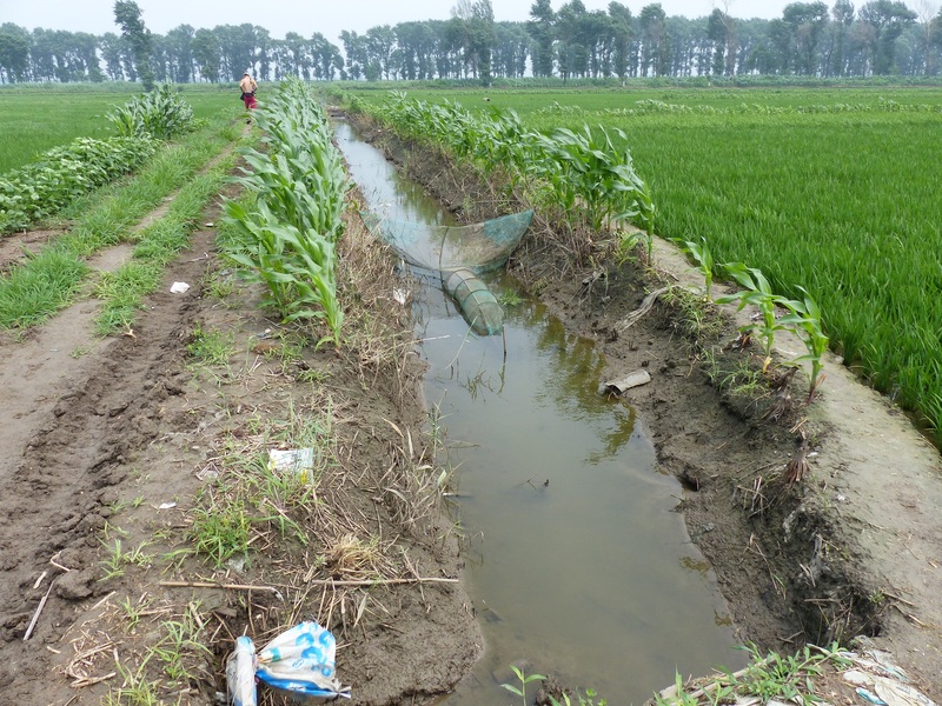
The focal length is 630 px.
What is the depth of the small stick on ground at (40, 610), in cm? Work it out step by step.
Edges: (53, 580), (25, 641)
True size ≈ 22.5 cm
Size in the image = sqrt((53 - 25)^2 + (641 - 580)^2) = 67 px
Depth = focal length * true size / size in the image = 630 * 22.5 / 67 = 211.6 cm
